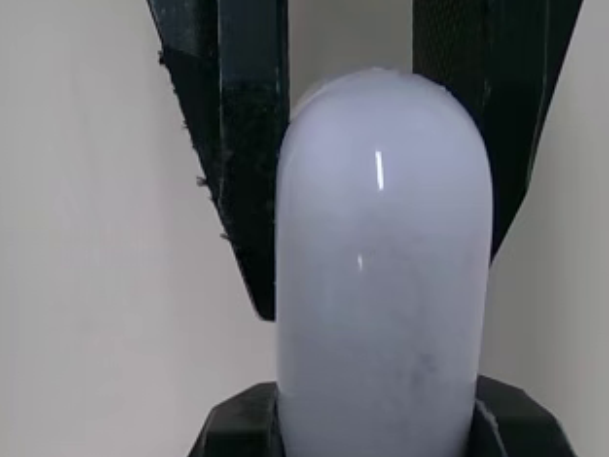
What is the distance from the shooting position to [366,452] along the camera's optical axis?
0.236ft

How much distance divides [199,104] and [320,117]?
0.017 meters

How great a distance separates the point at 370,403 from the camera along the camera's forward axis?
7.1 cm

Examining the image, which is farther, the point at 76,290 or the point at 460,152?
the point at 76,290

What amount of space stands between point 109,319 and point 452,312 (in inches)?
4.72

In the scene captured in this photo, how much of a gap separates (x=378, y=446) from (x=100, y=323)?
0.117 meters

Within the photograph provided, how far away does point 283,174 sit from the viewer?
2.90 inches

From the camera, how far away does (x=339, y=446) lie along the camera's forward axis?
0.238 feet

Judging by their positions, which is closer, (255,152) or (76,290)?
(255,152)

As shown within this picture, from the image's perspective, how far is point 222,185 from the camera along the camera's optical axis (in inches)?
3.36

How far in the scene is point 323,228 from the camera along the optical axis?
0.230 ft

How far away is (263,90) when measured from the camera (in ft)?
0.276

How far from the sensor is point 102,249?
17.9 centimetres

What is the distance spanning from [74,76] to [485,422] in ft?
0.479

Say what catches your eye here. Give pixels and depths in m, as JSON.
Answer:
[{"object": "white earbud case", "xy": [378, 323], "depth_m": 0.070}]

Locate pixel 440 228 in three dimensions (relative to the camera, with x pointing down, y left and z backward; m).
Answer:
(0.000, -0.012, -0.070)

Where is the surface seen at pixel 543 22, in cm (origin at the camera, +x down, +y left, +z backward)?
(-2.3, -2.7, -8.8)
